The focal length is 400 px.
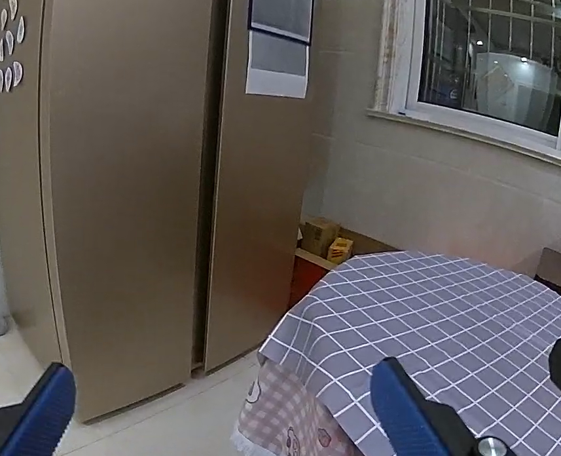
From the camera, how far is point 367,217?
172.5 cm

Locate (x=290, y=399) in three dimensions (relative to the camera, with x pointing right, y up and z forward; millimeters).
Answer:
(19, -241, 533)

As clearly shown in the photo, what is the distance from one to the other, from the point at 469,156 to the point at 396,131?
12.80 inches

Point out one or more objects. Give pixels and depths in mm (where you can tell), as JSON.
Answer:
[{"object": "tall bronze fridge", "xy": [140, 113], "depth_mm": 854}, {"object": "grey checked cloth", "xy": [448, 329], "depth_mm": 484}, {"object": "pink patterned underlayer", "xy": [304, 441]}]

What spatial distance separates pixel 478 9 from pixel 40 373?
222.3 centimetres

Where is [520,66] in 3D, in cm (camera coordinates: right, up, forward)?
(98.8, 65.6, 132.6)

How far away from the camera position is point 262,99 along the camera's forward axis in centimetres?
113.1

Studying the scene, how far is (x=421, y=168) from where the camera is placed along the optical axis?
1.529 meters

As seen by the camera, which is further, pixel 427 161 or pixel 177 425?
pixel 427 161

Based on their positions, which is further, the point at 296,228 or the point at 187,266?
the point at 296,228

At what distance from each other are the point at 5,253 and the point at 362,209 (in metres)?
1.455

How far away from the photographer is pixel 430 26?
1533 mm

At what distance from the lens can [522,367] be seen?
41.3cm

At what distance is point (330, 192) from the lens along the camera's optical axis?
1829 mm

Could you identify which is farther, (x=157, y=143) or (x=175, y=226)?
(x=175, y=226)

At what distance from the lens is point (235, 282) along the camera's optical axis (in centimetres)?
129.4

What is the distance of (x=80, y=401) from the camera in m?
0.937

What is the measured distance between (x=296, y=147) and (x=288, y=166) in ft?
0.231
